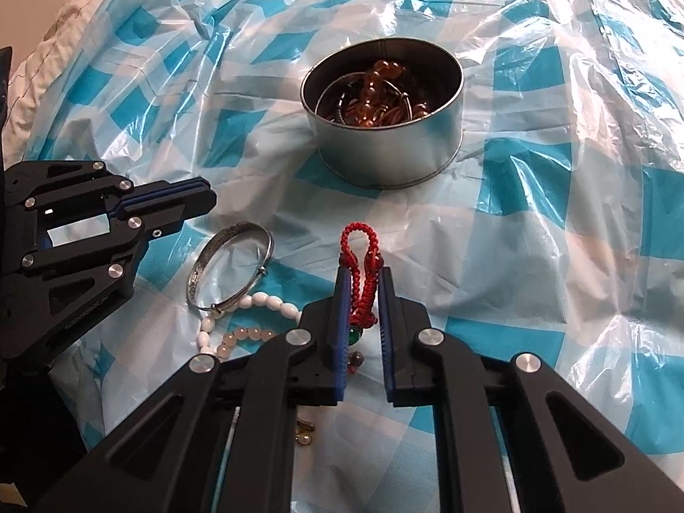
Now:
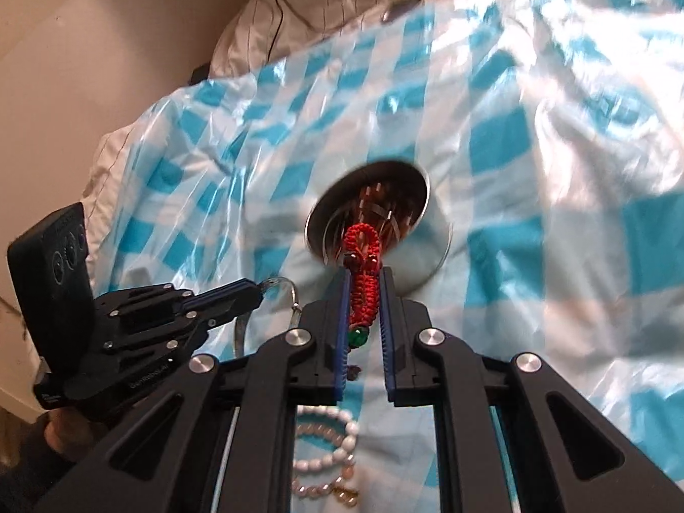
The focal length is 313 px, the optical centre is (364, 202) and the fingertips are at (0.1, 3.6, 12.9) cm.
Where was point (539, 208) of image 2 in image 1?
[568, 138]
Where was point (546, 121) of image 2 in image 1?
[577, 69]
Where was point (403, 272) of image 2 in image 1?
[409, 158]
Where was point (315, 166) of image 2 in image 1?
[315, 36]
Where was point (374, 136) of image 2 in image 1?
[388, 25]
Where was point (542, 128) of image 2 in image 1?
[574, 73]
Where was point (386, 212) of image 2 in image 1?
[398, 91]
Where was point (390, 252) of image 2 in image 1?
[400, 132]
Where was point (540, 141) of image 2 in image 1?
[572, 82]
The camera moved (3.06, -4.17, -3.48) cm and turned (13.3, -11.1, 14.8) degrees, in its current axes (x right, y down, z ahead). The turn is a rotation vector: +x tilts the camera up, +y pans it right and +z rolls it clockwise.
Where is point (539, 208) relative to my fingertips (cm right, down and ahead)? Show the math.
Same point in image 1: (568, 138)
Lens distortion: too large to triangulate
Estimated depth ≈ 17.2 cm
Right of the camera ≈ 10.9 cm
Down from the camera ≈ 0.4 cm
From the fingertips = (right, down, depth) - fingertips = (10.9, 0.4, 17.2) - (0.1, 3.6, 12.9) = (10.8, -3.2, 4.3) cm
Between the fingers? no
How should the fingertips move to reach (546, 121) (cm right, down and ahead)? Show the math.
Same point in image 1: (577, 69)
Lens distortion: too large to triangulate
Estimated depth ≈ 20.6 cm
Right of the camera ≈ 14.0 cm
Down from the camera ≈ -6.3 cm
From the fingertips = (right, down, depth) - fingertips = (14.0, -6.3, 20.6) - (0.1, 3.6, 12.9) = (13.9, -9.9, 7.7) cm
Between the fingers? no
